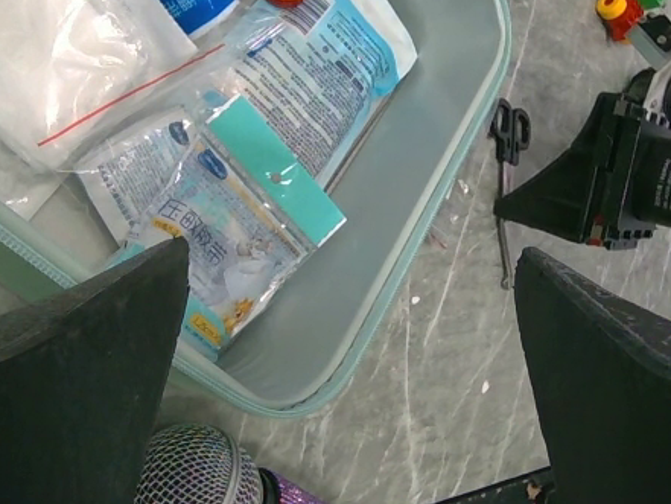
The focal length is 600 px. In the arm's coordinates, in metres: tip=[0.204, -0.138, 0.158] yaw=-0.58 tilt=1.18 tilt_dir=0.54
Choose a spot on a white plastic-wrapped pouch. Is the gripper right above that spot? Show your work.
White plastic-wrapped pouch: pixel (35, 32)
Going straight down, the gripper lands at: (120, 248)
Offset right in the picture ≈ -0.040 m
Offset up in the picture ≈ 0.078 m
Picture right, in the arm's axes = (cos(yaw), sin(yaw)) = (cos(-0.58), sin(-0.58)) = (0.836, -0.548)
Picture up, in the arm's axes = (-sin(yaw), cos(yaw)) = (0.548, 0.836)
Move = offset right · picture right + offset up · picture up = -0.040 · (0.836, -0.548) + 0.078 · (0.548, 0.836) = (0.009, 0.087) m
New position = tip + move = (0.204, -0.138) + (0.009, 0.087) = (0.213, -0.051) m
Distance to move = √(0.009² + 0.087²) = 0.087 m
Lined up (within 0.02 m)? 0.087 ≥ 0.02, so no
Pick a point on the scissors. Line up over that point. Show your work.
Scissors: pixel (513, 124)
Going straight down, the gripper lands at: (120, 248)
Offset right in the picture ≈ 0.315 m
Offset up in the picture ≈ 0.103 m
Picture right, in the arm's axes = (cos(yaw), sin(yaw)) = (cos(-0.58), sin(-0.58)) = (0.836, -0.548)
Picture up, in the arm's axes = (-sin(yaw), cos(yaw)) = (0.548, 0.836)
Move = offset right · picture right + offset up · picture up = 0.315 · (0.836, -0.548) + 0.103 · (0.548, 0.836) = (0.320, -0.087) m
New position = tip + move = (0.204, -0.138) + (0.320, -0.087) = (0.524, -0.225) m
Distance to move = √(0.320² + (-0.087)²) = 0.332 m
Lined up already (within 0.02 m)? 0.332 ≥ 0.02, so no
